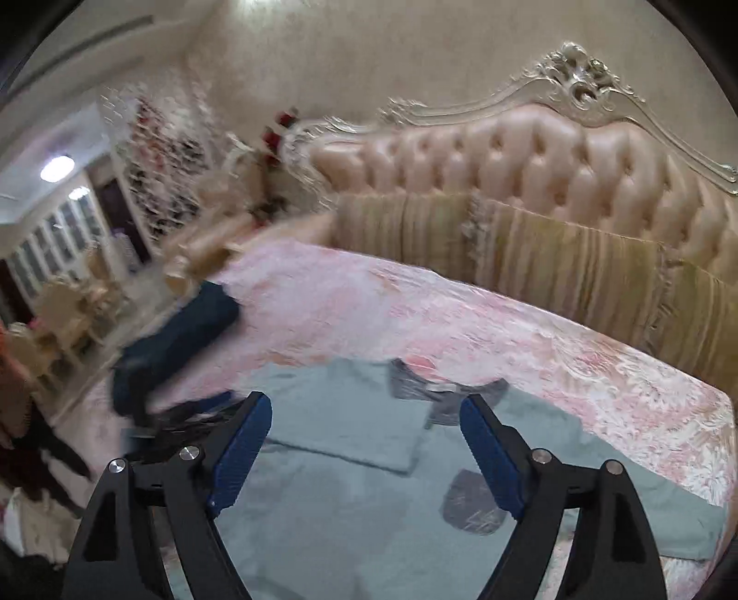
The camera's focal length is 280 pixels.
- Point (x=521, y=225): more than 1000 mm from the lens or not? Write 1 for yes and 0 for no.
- 0
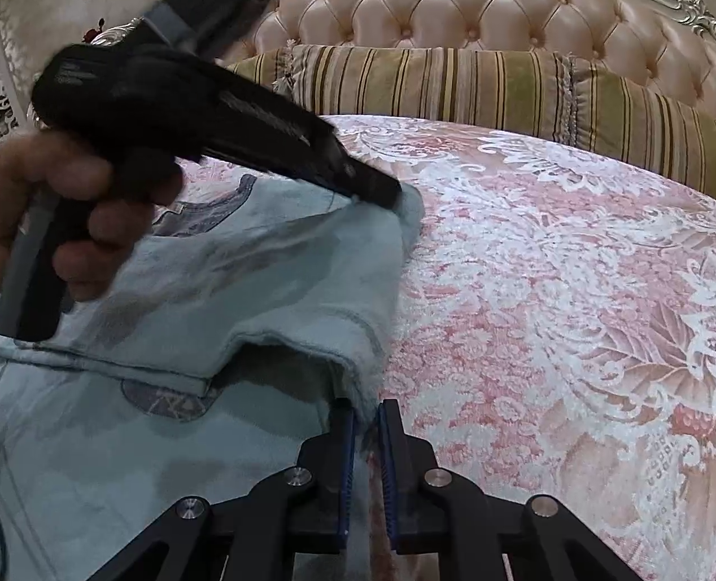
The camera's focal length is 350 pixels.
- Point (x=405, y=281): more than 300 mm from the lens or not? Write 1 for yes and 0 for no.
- 0
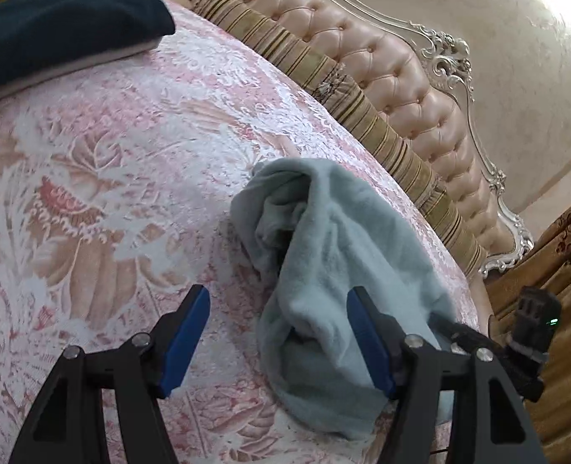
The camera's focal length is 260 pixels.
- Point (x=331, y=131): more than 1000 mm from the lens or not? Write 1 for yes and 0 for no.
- 0
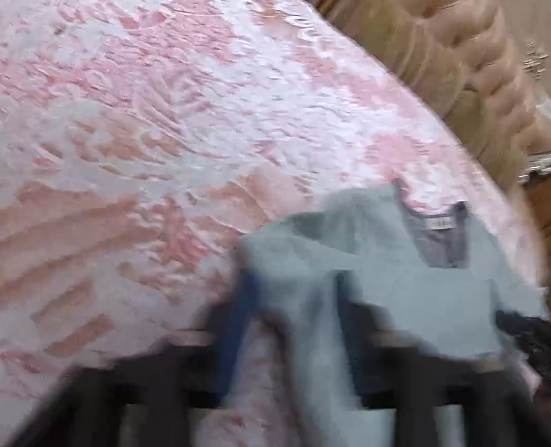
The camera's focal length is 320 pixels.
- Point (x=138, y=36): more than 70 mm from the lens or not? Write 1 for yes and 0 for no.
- 1
